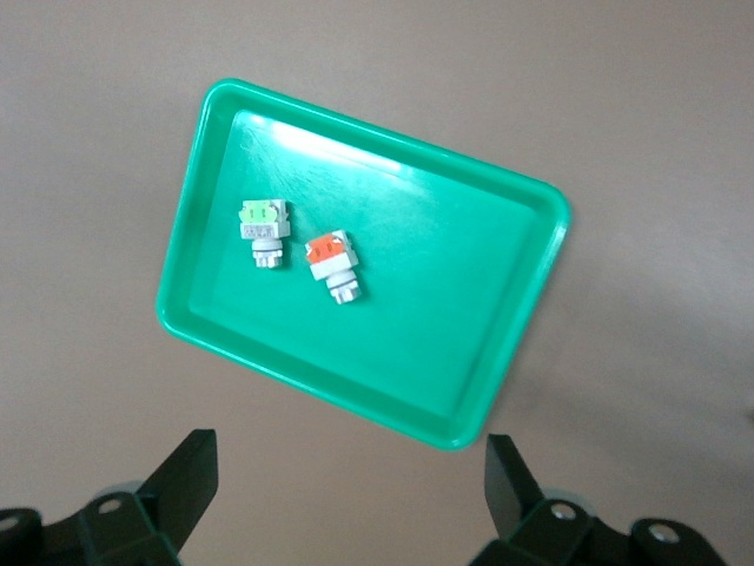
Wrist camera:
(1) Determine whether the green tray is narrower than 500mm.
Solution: Yes.
